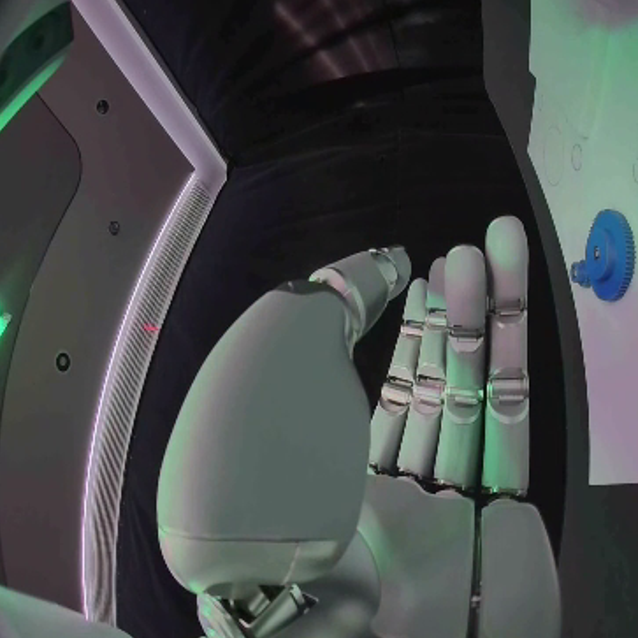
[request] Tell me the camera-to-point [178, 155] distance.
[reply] 167 cm
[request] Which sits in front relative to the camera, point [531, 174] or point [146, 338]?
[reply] Point [531, 174]
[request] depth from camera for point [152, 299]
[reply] 151 cm
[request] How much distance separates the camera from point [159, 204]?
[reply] 157 cm
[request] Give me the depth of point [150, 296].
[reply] 150 cm
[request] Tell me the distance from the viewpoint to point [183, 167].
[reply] 171 cm
